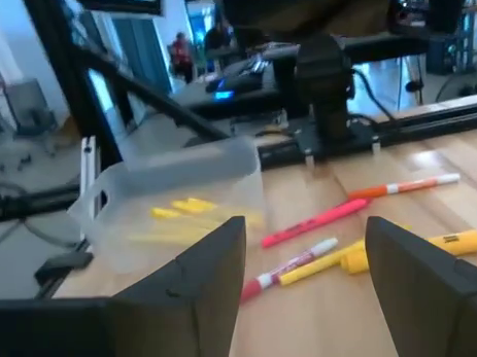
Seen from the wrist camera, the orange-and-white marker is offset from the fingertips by 11 centimeters right.
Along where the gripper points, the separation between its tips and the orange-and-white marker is 27 centimeters.
